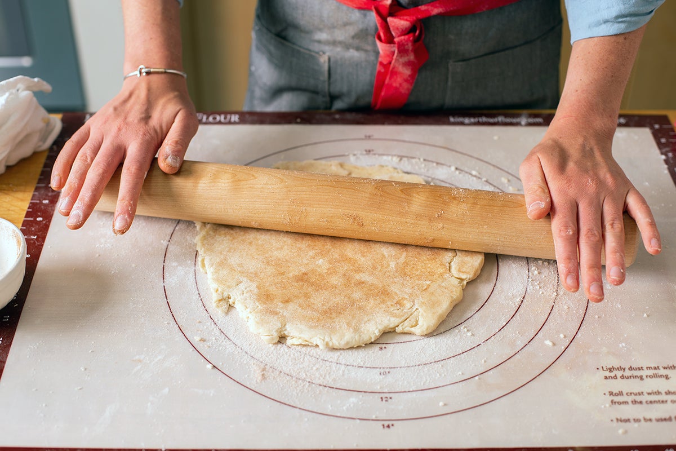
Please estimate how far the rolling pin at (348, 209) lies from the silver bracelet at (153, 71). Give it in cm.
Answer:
24.5 cm.
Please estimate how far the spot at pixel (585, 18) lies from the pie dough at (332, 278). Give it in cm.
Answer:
33.1 cm.
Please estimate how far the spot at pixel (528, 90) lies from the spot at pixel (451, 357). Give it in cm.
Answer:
41.4 cm.
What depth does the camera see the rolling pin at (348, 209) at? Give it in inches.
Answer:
30.3 in.
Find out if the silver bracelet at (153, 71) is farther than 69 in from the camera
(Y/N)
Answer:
N.
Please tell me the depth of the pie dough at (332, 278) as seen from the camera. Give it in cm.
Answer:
75.7 cm.
